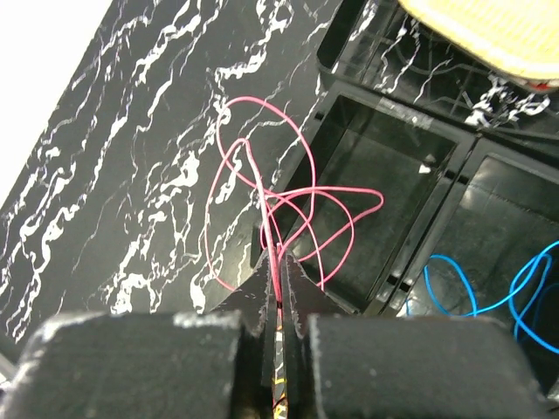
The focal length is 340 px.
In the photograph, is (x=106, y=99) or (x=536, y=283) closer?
(x=536, y=283)

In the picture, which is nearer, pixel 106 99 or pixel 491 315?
pixel 491 315

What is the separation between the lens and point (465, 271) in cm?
30.5

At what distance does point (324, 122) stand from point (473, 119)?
15.5 centimetres

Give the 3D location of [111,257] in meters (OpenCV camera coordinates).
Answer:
(-0.204, 0.052, 0.404)

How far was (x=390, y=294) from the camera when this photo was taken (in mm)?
248

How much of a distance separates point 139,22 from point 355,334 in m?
0.527

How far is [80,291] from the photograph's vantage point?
408 millimetres

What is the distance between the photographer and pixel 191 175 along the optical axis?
393 millimetres

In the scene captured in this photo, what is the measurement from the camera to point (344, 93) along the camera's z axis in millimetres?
278

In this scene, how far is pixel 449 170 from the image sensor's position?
250 millimetres

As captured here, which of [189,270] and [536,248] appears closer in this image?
[536,248]

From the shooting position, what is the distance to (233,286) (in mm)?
361

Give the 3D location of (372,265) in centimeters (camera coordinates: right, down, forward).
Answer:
(8.5, 5.0, 32.6)

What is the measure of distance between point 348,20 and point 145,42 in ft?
0.882

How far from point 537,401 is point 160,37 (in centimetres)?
50.5

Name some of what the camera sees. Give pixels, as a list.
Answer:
- blue cable [524,292]
- red cable [262,175]

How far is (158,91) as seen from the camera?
1.384 feet
